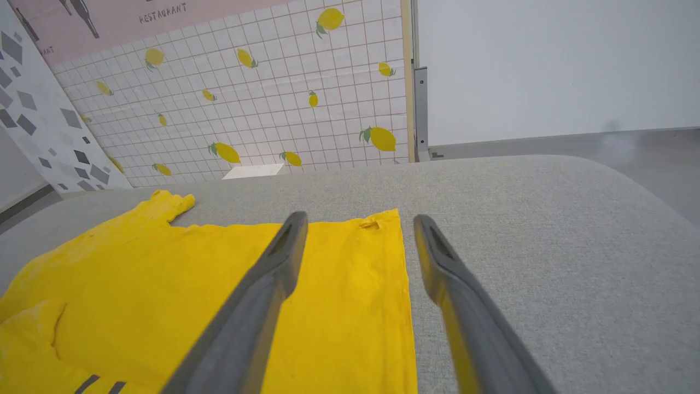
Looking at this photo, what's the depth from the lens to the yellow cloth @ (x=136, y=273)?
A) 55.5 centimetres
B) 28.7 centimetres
B) 28.7 centimetres
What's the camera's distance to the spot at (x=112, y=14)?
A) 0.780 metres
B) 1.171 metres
A) 0.780 metres
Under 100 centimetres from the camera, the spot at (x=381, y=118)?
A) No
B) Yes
B) Yes
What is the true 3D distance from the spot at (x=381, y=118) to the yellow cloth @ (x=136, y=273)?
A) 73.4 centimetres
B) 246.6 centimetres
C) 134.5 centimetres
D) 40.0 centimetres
A) 73.4 centimetres
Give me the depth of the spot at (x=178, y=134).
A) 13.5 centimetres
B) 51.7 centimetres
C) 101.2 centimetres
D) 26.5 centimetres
C) 101.2 centimetres
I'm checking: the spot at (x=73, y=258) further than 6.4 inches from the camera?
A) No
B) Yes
B) Yes
